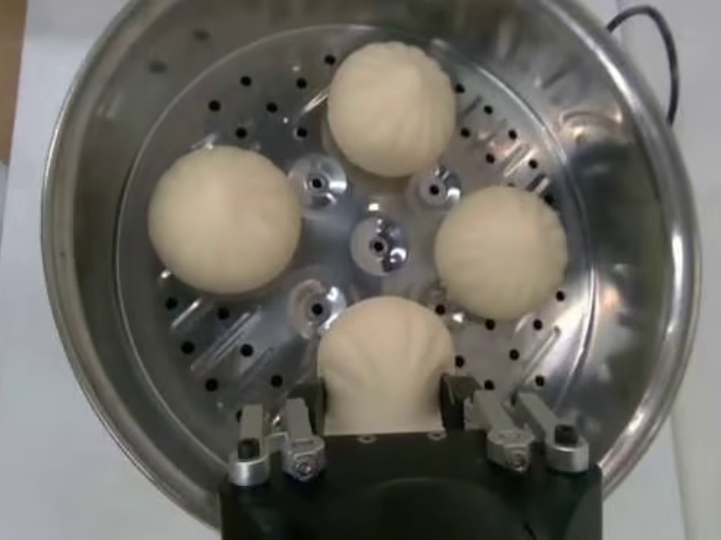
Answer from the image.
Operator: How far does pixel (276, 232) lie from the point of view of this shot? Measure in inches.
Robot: Pixel (276, 232) has a depth from the camera of 9.4 in.
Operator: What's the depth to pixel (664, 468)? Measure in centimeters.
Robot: The depth of pixel (664, 468) is 47.2 cm.
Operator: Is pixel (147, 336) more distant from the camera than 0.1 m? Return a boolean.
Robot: True
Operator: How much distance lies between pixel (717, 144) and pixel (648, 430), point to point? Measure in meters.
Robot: The vector from pixel (717, 144) to pixel (648, 430) has a length of 0.431 m.
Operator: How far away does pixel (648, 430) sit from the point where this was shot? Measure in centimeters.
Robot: From the lens, pixel (648, 430) is about 22.1 cm away.
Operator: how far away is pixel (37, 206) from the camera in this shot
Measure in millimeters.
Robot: Pixel (37, 206) is at a depth of 389 mm.
